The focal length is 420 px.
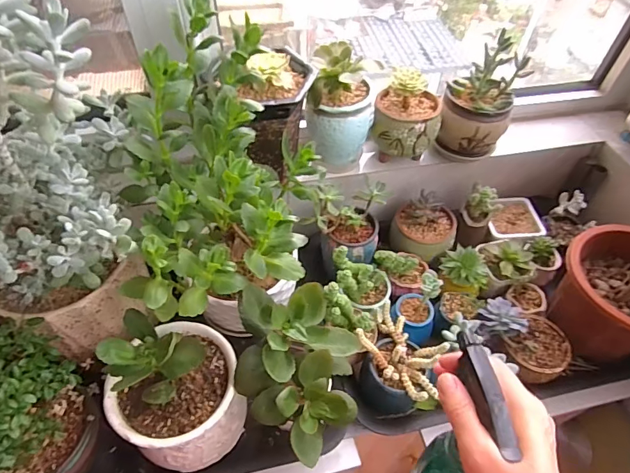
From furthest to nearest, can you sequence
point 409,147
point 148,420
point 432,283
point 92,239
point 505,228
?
point 505,228 > point 409,147 > point 432,283 > point 148,420 > point 92,239

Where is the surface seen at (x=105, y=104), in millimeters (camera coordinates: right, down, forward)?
(-234, -145, 478)

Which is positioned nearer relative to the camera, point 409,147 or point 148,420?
point 148,420

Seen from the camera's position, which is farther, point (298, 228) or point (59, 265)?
point (298, 228)

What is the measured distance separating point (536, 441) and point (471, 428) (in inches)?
1.64

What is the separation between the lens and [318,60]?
2.072ft

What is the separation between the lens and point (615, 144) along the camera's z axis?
80.5 cm

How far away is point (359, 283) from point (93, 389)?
392 millimetres

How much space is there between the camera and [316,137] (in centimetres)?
69.0

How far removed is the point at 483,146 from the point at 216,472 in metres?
0.646

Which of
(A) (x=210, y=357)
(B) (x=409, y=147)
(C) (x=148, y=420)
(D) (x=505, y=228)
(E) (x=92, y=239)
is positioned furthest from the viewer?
(D) (x=505, y=228)

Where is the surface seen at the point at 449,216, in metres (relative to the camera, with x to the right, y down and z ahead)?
(0.239, -0.034, 0.758)

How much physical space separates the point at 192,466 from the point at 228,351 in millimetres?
154

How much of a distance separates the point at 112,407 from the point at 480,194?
0.642m

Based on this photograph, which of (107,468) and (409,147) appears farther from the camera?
(409,147)

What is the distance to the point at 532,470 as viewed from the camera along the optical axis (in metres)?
0.260

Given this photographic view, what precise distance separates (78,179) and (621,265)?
785mm

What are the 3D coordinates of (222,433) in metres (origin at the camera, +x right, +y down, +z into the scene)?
(-0.115, 0.247, 0.509)

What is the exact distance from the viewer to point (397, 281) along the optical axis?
698 mm

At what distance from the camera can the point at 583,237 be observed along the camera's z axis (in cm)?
66.2

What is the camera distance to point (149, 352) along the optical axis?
1.465 feet

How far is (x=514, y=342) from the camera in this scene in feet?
2.118

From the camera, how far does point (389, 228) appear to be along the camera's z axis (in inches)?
31.03
